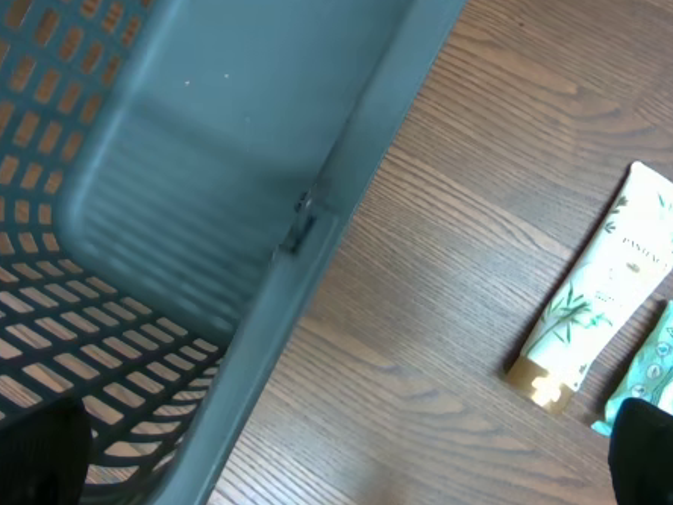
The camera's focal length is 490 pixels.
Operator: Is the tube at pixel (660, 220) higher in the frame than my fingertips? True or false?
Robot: True.
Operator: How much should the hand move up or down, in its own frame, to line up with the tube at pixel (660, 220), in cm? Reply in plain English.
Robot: The up/down offset of the tube at pixel (660, 220) from the tool axis, in the tool frame, is 7.7 cm down.
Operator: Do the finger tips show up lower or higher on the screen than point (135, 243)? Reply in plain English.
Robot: The finger tips are lower in the image.
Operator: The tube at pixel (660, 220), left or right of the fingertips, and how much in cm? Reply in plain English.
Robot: The TCP must translate sideways to align with the tube at pixel (660, 220), by 25.3 cm right.
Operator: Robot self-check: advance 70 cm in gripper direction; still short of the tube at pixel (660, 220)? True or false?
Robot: false
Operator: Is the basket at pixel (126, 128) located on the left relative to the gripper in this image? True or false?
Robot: true
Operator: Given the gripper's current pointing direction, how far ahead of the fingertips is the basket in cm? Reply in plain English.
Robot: The forward offset of the basket from the gripper's fingertips along the approach axis is 39.7 cm.
